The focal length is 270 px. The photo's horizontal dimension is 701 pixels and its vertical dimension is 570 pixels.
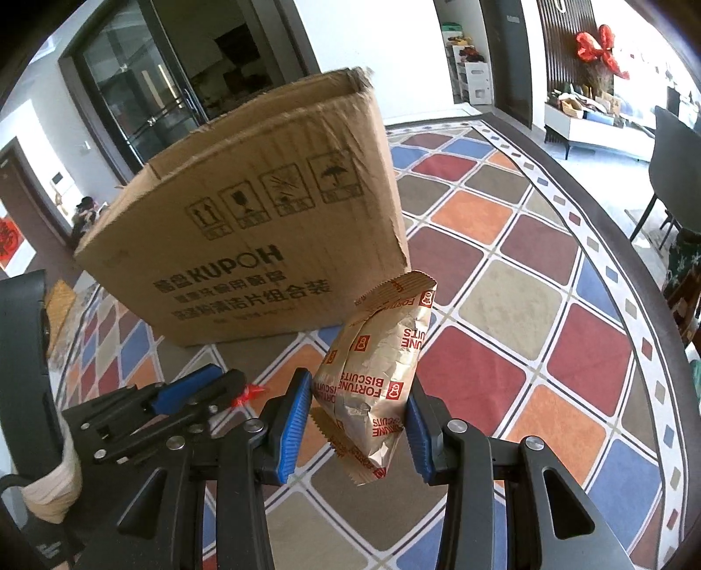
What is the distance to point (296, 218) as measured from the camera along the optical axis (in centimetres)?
11.5

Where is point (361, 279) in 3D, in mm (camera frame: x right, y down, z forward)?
(4, -12, 154)

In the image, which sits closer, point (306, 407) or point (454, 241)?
point (306, 407)

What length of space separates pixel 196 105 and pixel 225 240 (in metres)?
1.63

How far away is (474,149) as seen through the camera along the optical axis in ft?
1.04

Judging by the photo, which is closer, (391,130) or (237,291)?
(237,291)

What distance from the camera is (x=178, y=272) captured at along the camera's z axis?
14.0 centimetres

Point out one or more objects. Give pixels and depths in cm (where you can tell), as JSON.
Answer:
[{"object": "dark chair", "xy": [674, 166]}, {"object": "tablecloth", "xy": [504, 307], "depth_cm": 17.5}]

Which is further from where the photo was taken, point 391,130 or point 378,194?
point 391,130

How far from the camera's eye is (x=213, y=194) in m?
0.10

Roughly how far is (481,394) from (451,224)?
6.24 inches

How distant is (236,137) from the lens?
0.267ft

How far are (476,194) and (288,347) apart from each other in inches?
9.59

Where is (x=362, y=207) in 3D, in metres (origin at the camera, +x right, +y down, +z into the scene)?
(0.004, -0.041, 0.112)

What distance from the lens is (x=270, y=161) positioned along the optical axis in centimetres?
9.1

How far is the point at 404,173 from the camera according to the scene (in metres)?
0.31

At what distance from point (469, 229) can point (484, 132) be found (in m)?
0.28

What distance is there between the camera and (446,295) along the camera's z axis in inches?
7.65
